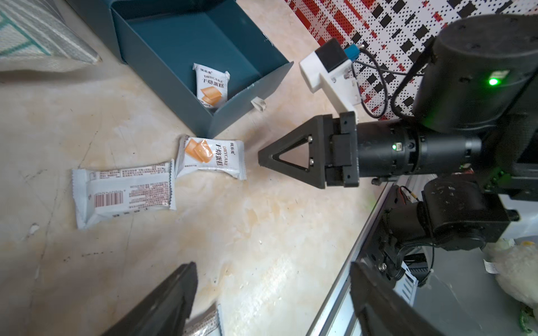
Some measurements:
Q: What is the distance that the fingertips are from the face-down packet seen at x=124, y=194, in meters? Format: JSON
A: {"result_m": 0.164}
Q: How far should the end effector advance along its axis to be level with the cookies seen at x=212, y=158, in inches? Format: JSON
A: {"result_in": 5.9}
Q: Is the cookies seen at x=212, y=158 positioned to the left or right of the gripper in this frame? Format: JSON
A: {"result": "left"}
